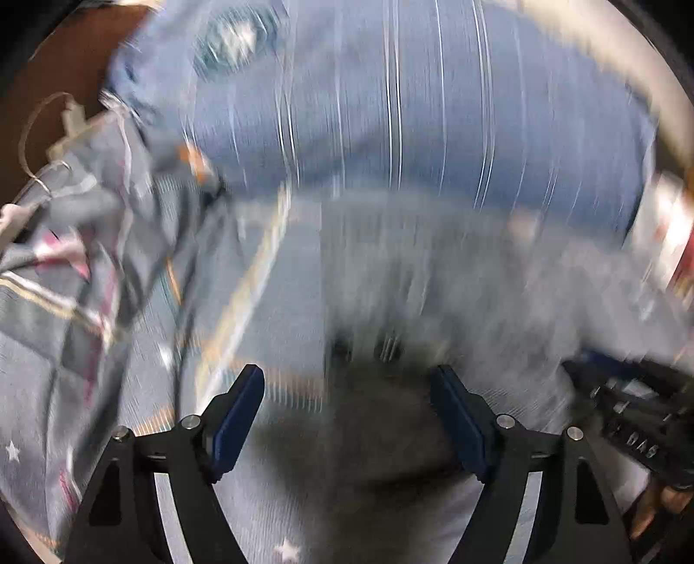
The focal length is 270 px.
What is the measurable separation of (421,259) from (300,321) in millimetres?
135

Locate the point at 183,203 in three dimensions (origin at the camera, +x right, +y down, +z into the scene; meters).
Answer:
(-0.198, -0.113, 0.265)

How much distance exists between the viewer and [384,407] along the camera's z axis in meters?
0.16

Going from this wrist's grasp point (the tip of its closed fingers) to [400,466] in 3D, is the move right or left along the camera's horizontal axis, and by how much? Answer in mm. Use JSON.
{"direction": "right", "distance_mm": 33}

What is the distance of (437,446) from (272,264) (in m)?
0.21

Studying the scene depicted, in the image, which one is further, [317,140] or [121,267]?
[317,140]

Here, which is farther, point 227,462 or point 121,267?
point 121,267

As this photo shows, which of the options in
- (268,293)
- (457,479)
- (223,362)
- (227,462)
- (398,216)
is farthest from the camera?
(398,216)

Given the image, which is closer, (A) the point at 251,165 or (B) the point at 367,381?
(B) the point at 367,381

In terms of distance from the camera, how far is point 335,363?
7.07 inches

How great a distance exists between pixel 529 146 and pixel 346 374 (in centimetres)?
45.0

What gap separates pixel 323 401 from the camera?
161 millimetres

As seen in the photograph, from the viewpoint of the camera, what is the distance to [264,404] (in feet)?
0.51

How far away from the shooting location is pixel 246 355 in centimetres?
17.6

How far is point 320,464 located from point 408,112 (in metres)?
0.40

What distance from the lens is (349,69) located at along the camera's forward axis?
0.862 ft

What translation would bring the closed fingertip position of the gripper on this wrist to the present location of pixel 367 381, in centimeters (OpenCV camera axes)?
(1.4, 2.3, 4.1)

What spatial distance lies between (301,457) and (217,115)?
0.41 metres

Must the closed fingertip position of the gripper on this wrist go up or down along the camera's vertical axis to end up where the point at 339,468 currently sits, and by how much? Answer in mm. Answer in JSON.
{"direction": "down", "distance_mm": 67}

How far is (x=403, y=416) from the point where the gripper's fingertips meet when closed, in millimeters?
61

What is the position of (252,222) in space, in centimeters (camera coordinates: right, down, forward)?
(-11.3, -8.8, 29.7)

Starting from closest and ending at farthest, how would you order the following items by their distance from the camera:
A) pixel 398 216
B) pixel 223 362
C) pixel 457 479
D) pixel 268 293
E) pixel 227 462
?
pixel 227 462
pixel 457 479
pixel 223 362
pixel 268 293
pixel 398 216

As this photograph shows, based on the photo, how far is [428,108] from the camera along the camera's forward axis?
0.964 ft

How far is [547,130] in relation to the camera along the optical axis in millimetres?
293

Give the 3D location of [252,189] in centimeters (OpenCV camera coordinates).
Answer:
(-14.0, -15.8, 35.5)

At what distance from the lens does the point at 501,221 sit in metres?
0.34

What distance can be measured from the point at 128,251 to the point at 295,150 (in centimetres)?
24.9
